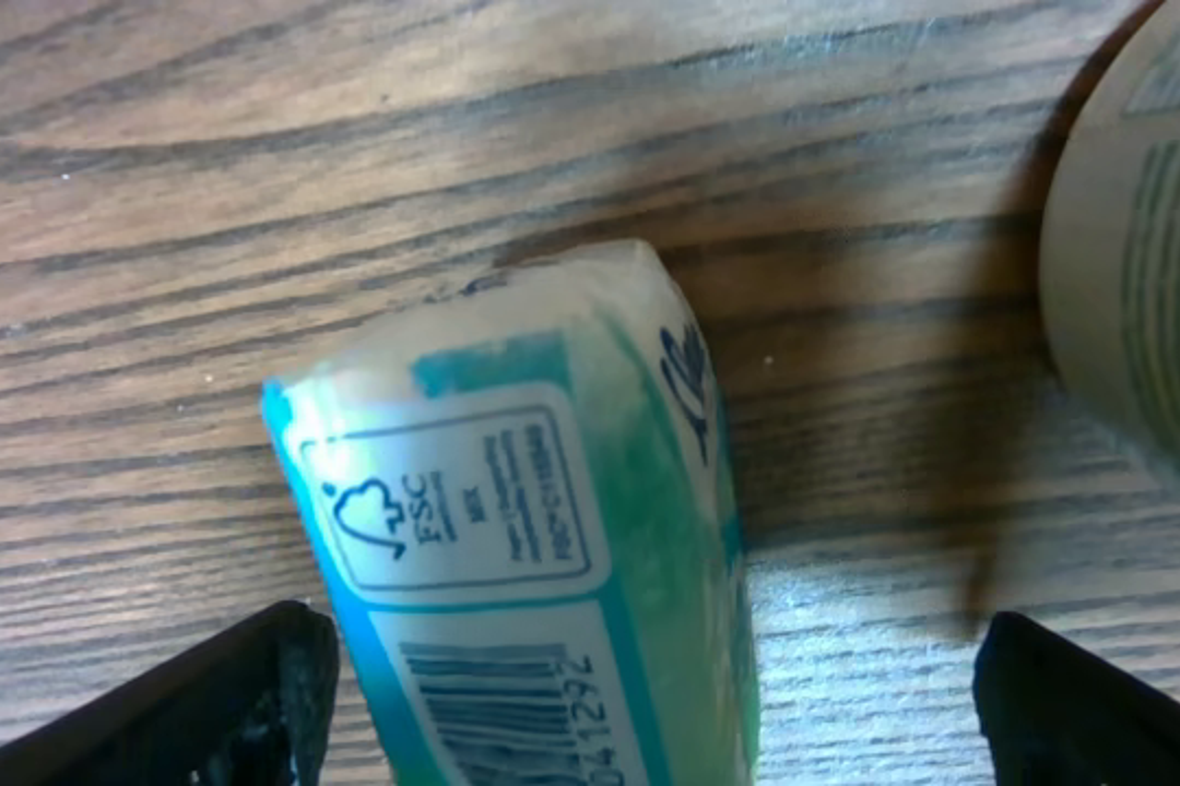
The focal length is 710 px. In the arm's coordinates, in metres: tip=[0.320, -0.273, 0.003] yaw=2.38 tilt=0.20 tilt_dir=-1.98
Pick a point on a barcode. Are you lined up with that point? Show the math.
Barcode: at (503, 708)
Spot straight below the gripper: (647, 605)
Gap right in the image ≈ -0.006 m
Gap up in the image ≈ 0.026 m (as if seen from straight overhead; perspective puts the point's pixel below the landing spot)
Image right, in the arm's axes = (cos(yaw), sin(yaw)) = (cos(2.38), sin(2.38)) = (-0.724, 0.690)
Image up, in the arm's axes = (-sin(yaw), cos(yaw)) = (-0.690, -0.724)
Move = gap right × image right + gap up × image up = -0.006 × (-0.724, 0.690) + 0.026 × (-0.690, -0.724) = (-0.014, -0.023) m
New position = tip + move = (0.320, -0.273) + (-0.014, -0.023) = (0.306, -0.296) m
Length of the move = √((-0.014)² + (-0.023)²) = 0.027 m
Lined up (within 0.02 m)? 0.027 ≥ 0.02, so no
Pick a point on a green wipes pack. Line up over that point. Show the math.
Green wipes pack: at (503, 450)
Spot straight below the gripper: (647, 605)
Gap right in the image ≈ -0.005 m
Gap up in the image ≈ 0.044 m
Image right, in the arm's axes = (cos(yaw), sin(yaw)) = (cos(2.38), sin(2.38)) = (-0.724, 0.690)
Image up, in the arm's axes = (-sin(yaw), cos(yaw)) = (-0.690, -0.724)
Move = gap right × image right + gap up × image up = -0.005 × (-0.724, 0.690) + 0.044 × (-0.690, -0.724) = (-0.027, -0.035) m
New position = tip + move = (0.320, -0.273) + (-0.027, -0.035) = (0.293, -0.308) m
Length of the move = √((-0.027)² + (-0.035)²) = 0.044 m
Lined up before moving (within 0.02 m)? 0.044 ≥ 0.02, so no
